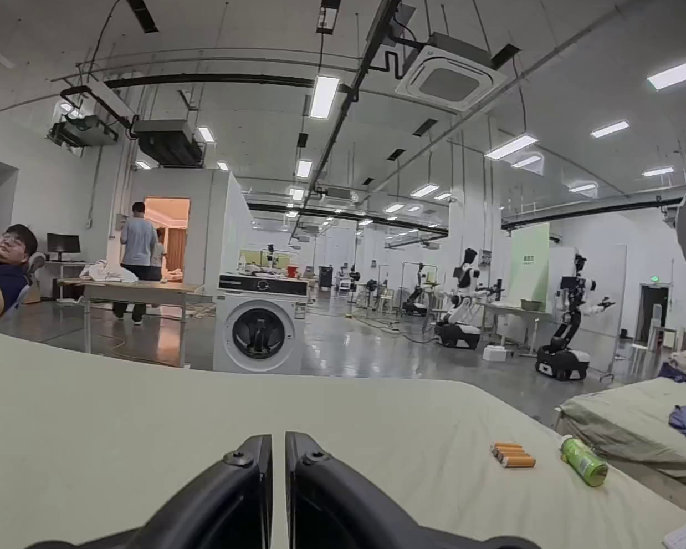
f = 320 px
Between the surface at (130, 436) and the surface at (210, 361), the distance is 251 cm.
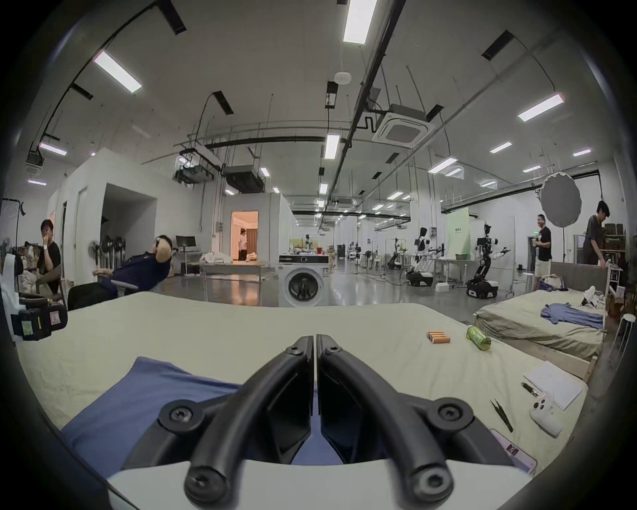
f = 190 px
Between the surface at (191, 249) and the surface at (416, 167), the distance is 892 cm.
